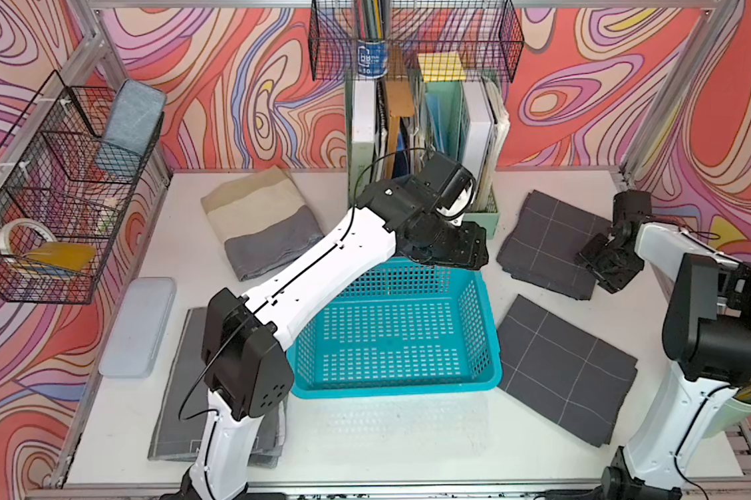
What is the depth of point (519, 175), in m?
1.237
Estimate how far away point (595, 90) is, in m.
1.101
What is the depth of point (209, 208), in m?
1.137
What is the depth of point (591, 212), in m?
1.127
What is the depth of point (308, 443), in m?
0.832
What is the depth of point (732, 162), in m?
0.911
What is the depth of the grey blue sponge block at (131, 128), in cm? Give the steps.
Opposite edges: (118, 172), (144, 84)
Physical size ~ 15.4 cm
Apparent size = sqrt((144 - 118)**2 + (172 - 84)**2) = 92 px
Focal length ~ 490 px
Distance from the camera = focal length * physical size / apparent size = 490 * 15.4 / 92 = 82.0 cm
